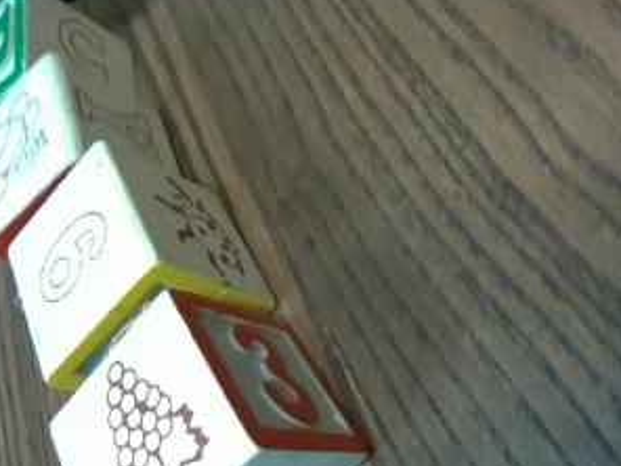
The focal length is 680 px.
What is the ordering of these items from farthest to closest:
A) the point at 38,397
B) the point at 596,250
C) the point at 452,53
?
1. the point at 38,397
2. the point at 452,53
3. the point at 596,250

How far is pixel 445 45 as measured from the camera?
12.0cm

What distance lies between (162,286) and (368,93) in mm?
53

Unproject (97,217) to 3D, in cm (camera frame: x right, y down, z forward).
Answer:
(-3.4, -0.2, 11.2)

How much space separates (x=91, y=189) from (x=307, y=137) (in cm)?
4.1

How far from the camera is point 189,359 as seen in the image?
91 millimetres

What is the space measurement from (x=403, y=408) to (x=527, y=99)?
0.171ft

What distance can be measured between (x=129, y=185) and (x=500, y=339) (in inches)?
2.49

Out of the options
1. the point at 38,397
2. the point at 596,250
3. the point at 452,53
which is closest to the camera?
the point at 596,250

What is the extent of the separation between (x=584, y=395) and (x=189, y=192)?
0.259ft

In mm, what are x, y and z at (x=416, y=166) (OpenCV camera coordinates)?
(18, -11, 116)

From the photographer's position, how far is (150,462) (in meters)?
0.090

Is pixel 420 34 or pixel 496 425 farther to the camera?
pixel 420 34

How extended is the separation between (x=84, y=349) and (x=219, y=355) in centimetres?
2.6

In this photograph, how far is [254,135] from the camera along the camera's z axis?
0.142 m

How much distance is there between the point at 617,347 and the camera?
3.47 inches

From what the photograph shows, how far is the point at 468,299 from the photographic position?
0.338 feet

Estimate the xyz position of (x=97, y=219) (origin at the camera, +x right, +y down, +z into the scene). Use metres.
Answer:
(-0.034, -0.002, 0.112)

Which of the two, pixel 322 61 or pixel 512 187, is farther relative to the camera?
pixel 322 61

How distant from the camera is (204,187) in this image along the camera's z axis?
0.455 ft

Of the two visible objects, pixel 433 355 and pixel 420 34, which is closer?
pixel 433 355

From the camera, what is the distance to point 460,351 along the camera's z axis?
10.1 centimetres

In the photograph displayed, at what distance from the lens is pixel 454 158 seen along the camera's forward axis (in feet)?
0.368
